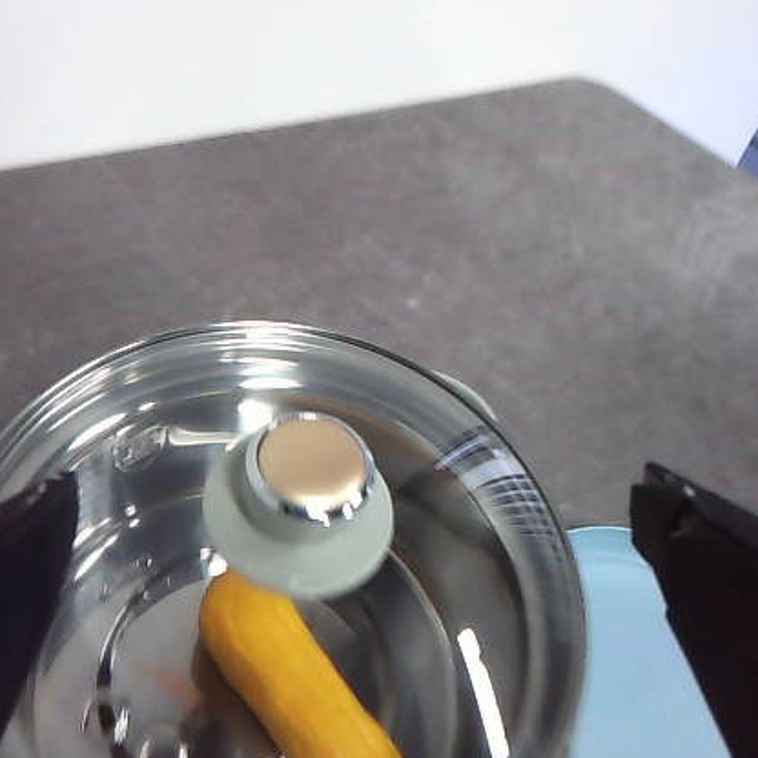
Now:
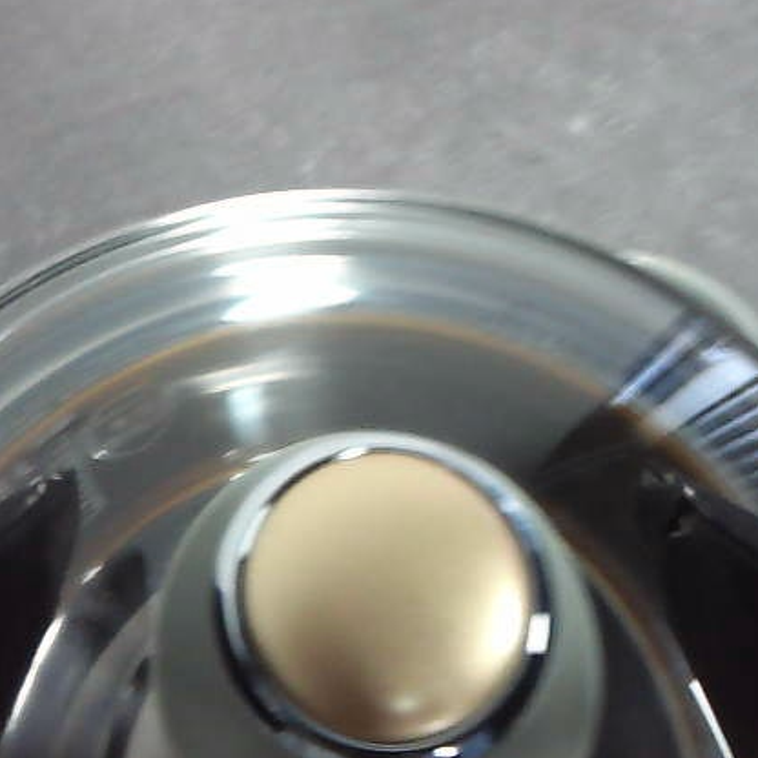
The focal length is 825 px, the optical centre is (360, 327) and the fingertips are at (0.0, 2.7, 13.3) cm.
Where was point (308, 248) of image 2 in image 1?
[268, 354]
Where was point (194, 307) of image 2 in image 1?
[208, 377]
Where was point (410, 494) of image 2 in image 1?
[325, 434]
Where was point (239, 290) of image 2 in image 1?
[232, 371]
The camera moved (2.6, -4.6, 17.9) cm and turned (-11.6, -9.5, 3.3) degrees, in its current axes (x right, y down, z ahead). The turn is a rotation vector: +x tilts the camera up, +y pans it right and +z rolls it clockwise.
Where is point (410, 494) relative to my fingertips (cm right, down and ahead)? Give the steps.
Same point in image 1: (325, 434)
Lens distortion: small
Corrected for the turn = (325, 434) rotated by (11.6, 9.5, -3.3) degrees = (464, 264)
Parallax in y = 264 − 494 = -230 px
Pixels from centre = 264 − 327 = -63 px
Depth = (focal length × move down − pixels from centre × move ahead) ÷ parallax = (825 × (-4.6) − (-63) × 17.9) ÷ (-230) = (-3795 − (-1127.7)) ÷ (-230) = -2667.3 ÷ (-230) = 11.6 cm
Right of the camera = (x − centre x) × depth ÷ focal length = (410 − 360) × 11.6 ÷ 825 = 0.7 cm
Down from the camera = (y − centre y) × depth ÷ focal length = (494 − 327) × 11.6 ÷ 825 = 2.3 cm
Offset = (right, down, depth) − fingertips = (0.7, 2.3, 11.6) − (0.0, 2.7, 13.3) = (0.7, -0.4, -1.7) cm
Would the fingertips close on that exact spot? yes
